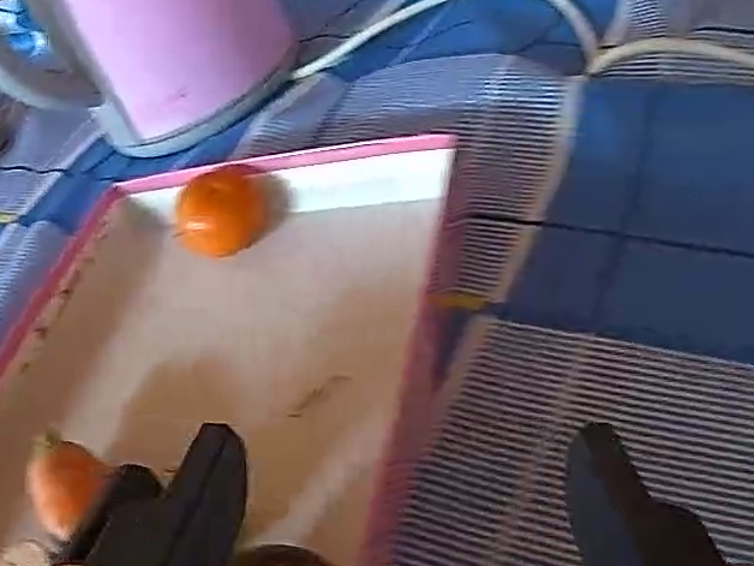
The width across the orange at x=223, y=207 works out to 4 centimeters.
The camera is separated from the orange at x=223, y=207 by 32 centimeters.
